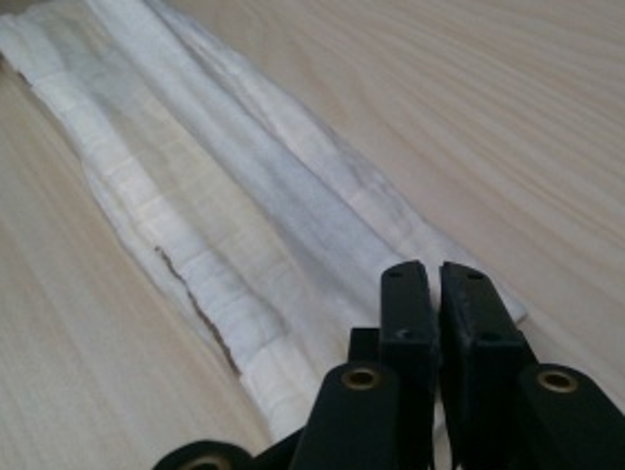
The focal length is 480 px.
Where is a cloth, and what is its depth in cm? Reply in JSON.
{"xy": [260, 218], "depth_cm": 17.9}
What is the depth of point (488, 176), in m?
0.192
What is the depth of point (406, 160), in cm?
19.7
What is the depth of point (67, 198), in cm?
19.4
